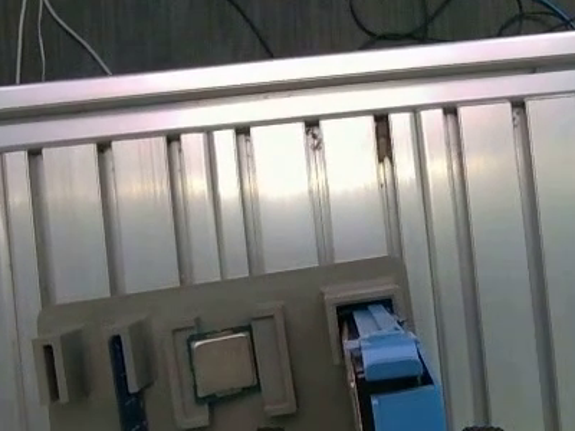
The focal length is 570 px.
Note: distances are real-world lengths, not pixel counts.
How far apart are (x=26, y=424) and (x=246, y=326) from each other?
14.0 cm

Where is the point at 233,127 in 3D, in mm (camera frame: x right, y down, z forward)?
(-30, -51, 334)

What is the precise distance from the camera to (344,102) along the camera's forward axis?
328 mm

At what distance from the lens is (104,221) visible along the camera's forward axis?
1.105ft

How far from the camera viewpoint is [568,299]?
0.314 m

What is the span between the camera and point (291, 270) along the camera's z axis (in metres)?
0.325

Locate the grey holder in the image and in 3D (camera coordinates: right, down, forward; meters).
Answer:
(315, 289), at (0.016, 0.041, 0.315)

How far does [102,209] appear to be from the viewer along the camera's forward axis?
33.7 centimetres

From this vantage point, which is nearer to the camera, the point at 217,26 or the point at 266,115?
the point at 266,115

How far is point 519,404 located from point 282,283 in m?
0.152

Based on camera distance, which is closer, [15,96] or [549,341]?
[549,341]

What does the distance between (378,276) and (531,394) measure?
0.368 ft

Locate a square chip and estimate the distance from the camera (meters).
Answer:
[224,364], 0.307 meters

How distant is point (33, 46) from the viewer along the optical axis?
122.6cm

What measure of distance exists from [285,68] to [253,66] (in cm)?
1.8

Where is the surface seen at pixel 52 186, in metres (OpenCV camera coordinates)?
(-0.133, -0.017, 0.339)

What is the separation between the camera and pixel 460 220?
12.69 inches

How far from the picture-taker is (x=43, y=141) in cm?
33.9

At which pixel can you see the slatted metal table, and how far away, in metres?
(572,240), 0.315 metres

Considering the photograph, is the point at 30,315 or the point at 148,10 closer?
the point at 30,315
